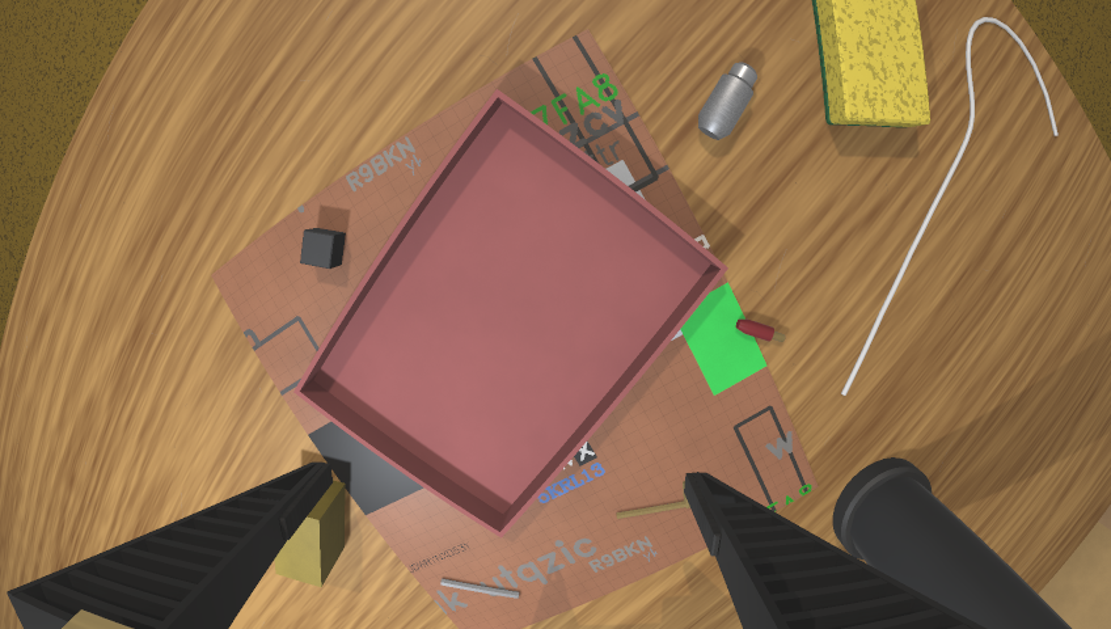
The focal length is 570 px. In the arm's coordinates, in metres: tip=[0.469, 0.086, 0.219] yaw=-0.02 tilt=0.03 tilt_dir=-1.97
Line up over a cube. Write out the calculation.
Cube: pixel (322, 248)
Going straight down, the gripper lands at: (541, 295)
Offset right in the image: about -0.141 m
Offset up in the image: about 0.033 m
Image right, in the arm's axes = (cos(yaw), sin(yaw)) = (cos(-0.02), sin(-0.02)) = (1.000, -0.020)
Image up, in the arm's axes = (-sin(yaw), cos(yaw)) = (0.020, 1.000)
Move = offset right * image right + offset up * image up = -0.141 * (1.000, -0.020) + 0.033 * (0.020, 1.000) = (-0.140, 0.036) m
Goal = tip + move = (0.469, 0.086) + (-0.140, 0.036) = (0.329, 0.122) m
Distance to move = sqrt((-0.140)^2 + 0.036^2) = 0.145 m
Lined up before the move (within 0.02 m)? 0.145 >= 0.02, so no
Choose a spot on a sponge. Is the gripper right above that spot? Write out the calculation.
Sponge: pixel (871, 63)
Going straight down, the gripper lands at: (541, 295)
Offset right in the image: about 0.213 m
Offset up in the image: about 0.164 m
Image right, in the arm's axes = (cos(yaw), sin(yaw)) = (cos(-0.02), sin(-0.02)) = (1.000, -0.020)
Image up, in the arm's axes = (-sin(yaw), cos(yaw)) = (0.020, 1.000)
Move = offset right * image right + offset up * image up = 0.213 * (1.000, -0.020) + 0.164 * (0.020, 1.000) = (0.216, 0.160) m
Goal = tip + move = (0.469, 0.086) + (0.216, 0.160) = (0.685, 0.246) m
Distance to move = sqrt(0.216^2 + 0.160^2) = 0.269 m
Lined up (within 0.02 m)? 0.269 >= 0.02, so no
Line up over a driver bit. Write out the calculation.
Driver bit: pixel (480, 589)
Going straight down, the gripper lands at: (541, 295)
Offset right in the image: about -0.047 m
Offset up in the image: about -0.238 m
Image right, in the arm's axes = (cos(yaw), sin(yaw)) = (cos(-0.02), sin(-0.02)) = (1.000, -0.020)
Image up, in the arm's axes = (-sin(yaw), cos(yaw)) = (0.020, 1.000)
Move = offset right * image right + offset up * image up = -0.047 * (1.000, -0.020) + (-0.238) * (0.020, 1.000) = (-0.052, -0.237) m
Goal = tip + move = (0.469, 0.086) + (-0.052, -0.237) = (0.417, -0.151) m
Distance to move = sqrt((-0.052)^2 + (-0.237)^2) = 0.243 m
Lined up before the move (within 0.02 m)? 0.243 >= 0.02, so no
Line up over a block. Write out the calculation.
Block: pixel (316, 540)
Going straight down, the gripper lands at: (541, 295)
Offset right in the image: about -0.156 m
Offset up in the image: about -0.166 m
Image right, in the arm's axes = (cos(yaw), sin(yaw)) = (cos(-0.02), sin(-0.02)) = (1.000, -0.020)
Image up, in the arm's axes = (-sin(yaw), cos(yaw)) = (0.020, 1.000)
Move = offset right * image right + offset up * image up = -0.156 * (1.000, -0.020) + (-0.166) * (0.020, 1.000) = (-0.159, -0.163) m
Goal = tip + move = (0.469, 0.086) + (-0.159, -0.163) = (0.310, -0.077) m
Distance to move = sqrt((-0.159)^2 + (-0.163)^2) = 0.228 m
Lined up before the move (within 0.02 m)? 0.228 >= 0.02, so no
